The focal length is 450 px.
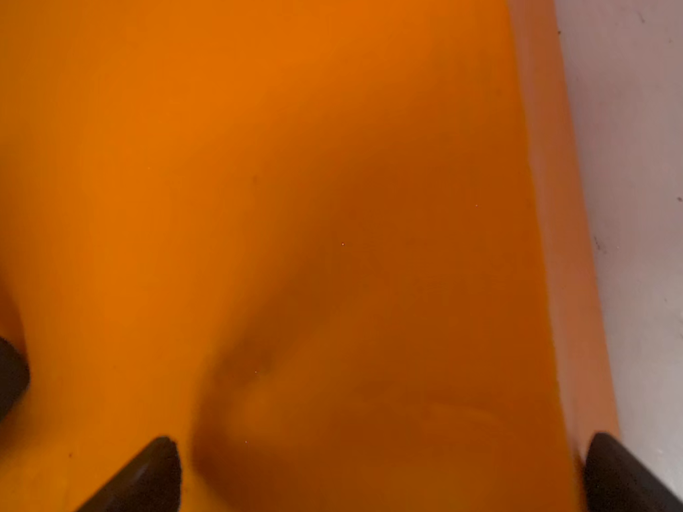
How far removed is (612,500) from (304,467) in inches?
2.42

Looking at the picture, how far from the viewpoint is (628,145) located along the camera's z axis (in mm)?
161

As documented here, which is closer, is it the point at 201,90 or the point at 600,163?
the point at 201,90

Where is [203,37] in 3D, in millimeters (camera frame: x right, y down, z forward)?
(-32, -48, 105)

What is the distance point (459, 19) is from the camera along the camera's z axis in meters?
0.075

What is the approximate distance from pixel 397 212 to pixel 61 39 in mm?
121

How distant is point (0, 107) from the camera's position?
0.163 meters

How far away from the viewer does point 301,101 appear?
92 millimetres

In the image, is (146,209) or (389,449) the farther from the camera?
(146,209)

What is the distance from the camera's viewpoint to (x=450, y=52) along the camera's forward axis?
7.6 cm

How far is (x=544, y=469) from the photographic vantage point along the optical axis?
0.260 ft

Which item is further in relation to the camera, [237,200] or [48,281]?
[48,281]

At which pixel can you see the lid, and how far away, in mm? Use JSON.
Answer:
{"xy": [215, 45], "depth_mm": 103}

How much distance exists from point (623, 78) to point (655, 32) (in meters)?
0.019

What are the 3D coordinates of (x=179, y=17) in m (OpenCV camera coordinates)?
(-0.039, -0.055, 0.110)

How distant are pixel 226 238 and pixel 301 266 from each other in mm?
20

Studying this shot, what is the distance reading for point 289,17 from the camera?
0.092 metres

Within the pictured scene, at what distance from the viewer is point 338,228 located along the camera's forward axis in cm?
9.4
